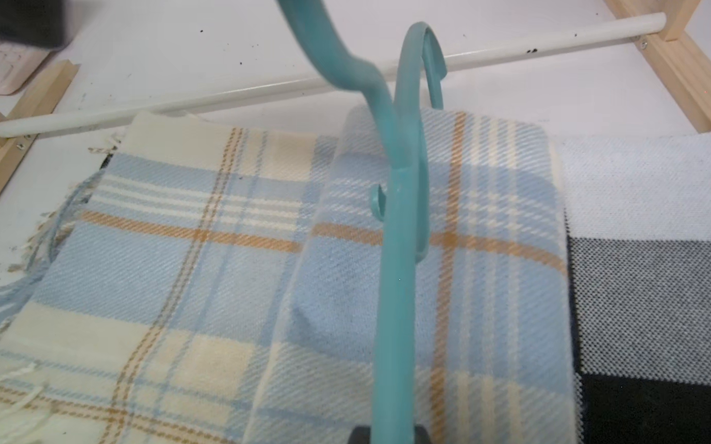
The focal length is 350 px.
Q1. how much further is point <165, 209> than point <87, 320> from the cam
A1. ~3.3 centimetres

Q2. Please report how much more distance separates the camera from point <629, 53> than from point <594, 154>.
A2. ~5.2 centimetres

Q3. whats closer to the camera point <655, 359> or point <222, 34>
A3. point <655, 359>

Q4. Report the point-to-point distance between point <165, 209> and point <594, 154>.
A4. ~28.6 centimetres

Q5. Let me know the depth of point <431, 342>.
A5. ~15.7 centimetres

